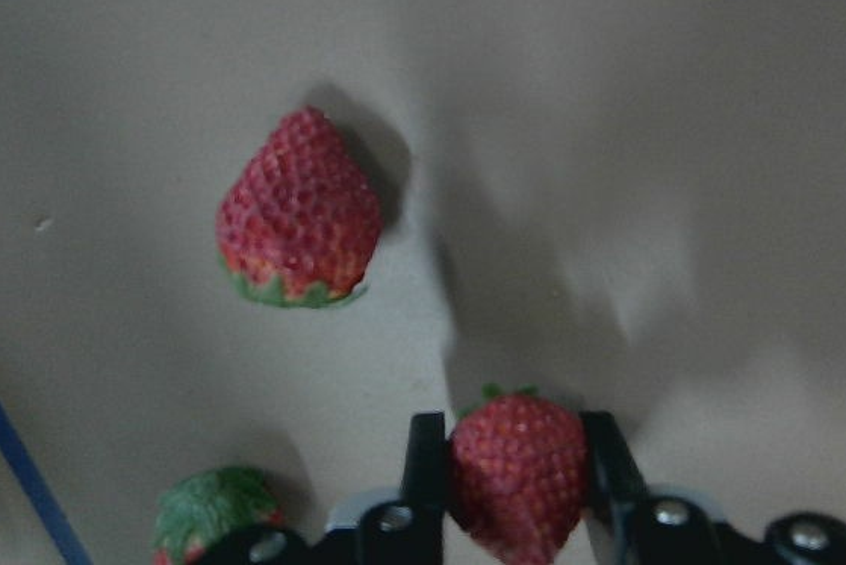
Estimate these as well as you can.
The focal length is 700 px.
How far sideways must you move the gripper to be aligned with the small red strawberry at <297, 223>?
I'd say 0.041 metres left.

